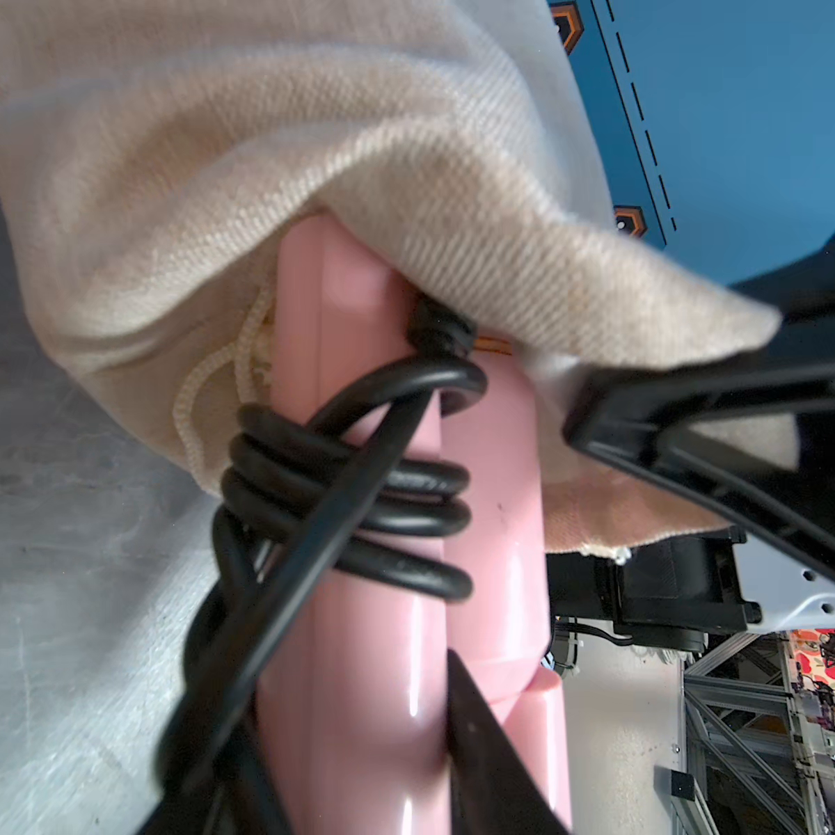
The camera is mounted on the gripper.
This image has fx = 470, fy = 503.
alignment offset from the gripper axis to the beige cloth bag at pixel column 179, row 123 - left 2.7 centimeters, up 9.2 centimeters
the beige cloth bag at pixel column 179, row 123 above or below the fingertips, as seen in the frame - above
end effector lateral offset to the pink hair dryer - right 0.2 centimeters
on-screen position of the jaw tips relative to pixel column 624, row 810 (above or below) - above
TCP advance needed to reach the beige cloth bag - 2.1 centimeters
